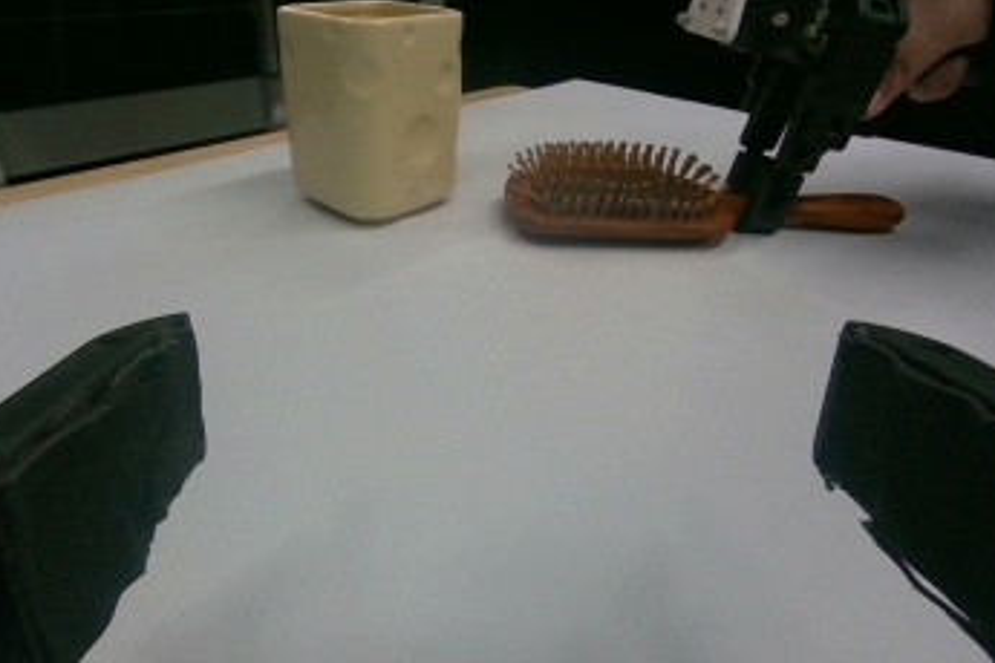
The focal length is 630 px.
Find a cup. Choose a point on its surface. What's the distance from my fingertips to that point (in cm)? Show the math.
Where the fingertips would meet: pixel (503, 359), depth ~ 11.4 cm
Cup: pixel (373, 108), depth ~ 32.5 cm
Ahead = object depth - fingertip depth = 32.5 - 11.4 = 21.1 cm
Right of the fingertips ~ -4.9 cm
Down from the fingertips ~ -11.7 cm
Total distance = sqrt(ahead**2 + right**2 + down**2) = sqrt(21.1**2 + (-4.9)**2 + (-11.7)**2) = 24.6 cm
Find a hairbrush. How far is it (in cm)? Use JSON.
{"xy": [618, 194], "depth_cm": 35.1}
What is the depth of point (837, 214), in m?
0.37
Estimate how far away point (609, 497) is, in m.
0.20
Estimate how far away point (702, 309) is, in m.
0.29
